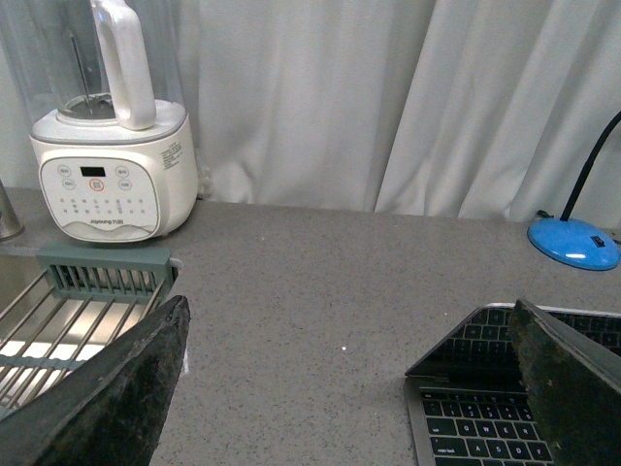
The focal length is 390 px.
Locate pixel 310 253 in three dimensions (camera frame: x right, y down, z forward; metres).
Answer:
(0.001, 0.024, 0.598)

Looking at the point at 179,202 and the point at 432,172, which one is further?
the point at 432,172

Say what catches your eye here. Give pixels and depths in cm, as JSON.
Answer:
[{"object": "sink rack", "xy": [59, 320], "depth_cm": 56.1}, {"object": "white blender", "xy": [112, 165], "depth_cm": 49.9}]

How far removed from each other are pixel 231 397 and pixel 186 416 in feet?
0.146

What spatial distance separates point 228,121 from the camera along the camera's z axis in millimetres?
667

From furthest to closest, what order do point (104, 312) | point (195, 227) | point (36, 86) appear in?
point (195, 227), point (104, 312), point (36, 86)

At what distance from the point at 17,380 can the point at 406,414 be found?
46.8cm

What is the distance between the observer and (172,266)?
22.65 inches

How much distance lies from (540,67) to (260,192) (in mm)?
490

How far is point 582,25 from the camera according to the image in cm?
53.7

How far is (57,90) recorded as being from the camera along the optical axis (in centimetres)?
53.1

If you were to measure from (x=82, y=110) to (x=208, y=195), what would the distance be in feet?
0.847

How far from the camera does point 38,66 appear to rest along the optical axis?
499 mm

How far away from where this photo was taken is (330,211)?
0.711m

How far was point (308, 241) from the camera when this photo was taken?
2.054 feet

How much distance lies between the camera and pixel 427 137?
2.109 feet

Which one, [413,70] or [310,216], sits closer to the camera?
[413,70]

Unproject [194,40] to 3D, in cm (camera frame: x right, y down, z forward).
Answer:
(-18.0, -30.8, 59.9)
